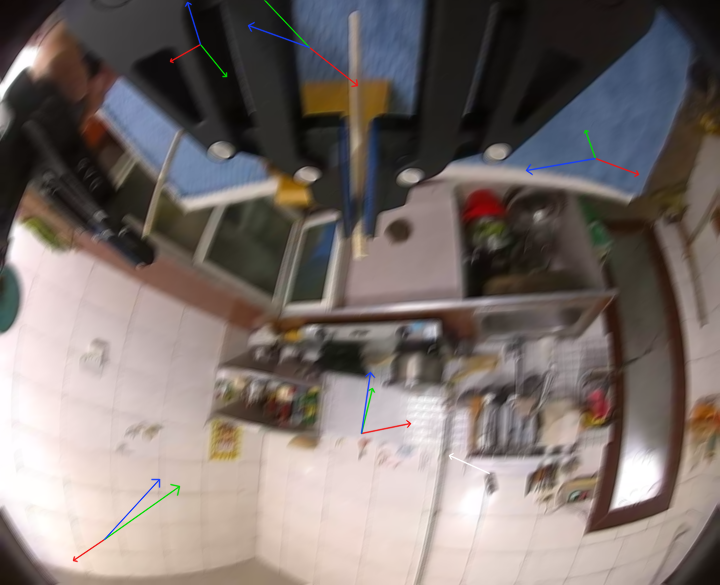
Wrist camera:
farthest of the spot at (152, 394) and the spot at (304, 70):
spot at (152, 394)
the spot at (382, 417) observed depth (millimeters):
1552
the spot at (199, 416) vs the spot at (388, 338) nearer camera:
spot at (388, 338)
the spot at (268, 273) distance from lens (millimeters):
1385
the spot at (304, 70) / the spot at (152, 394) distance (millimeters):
1676
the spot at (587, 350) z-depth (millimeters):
1102
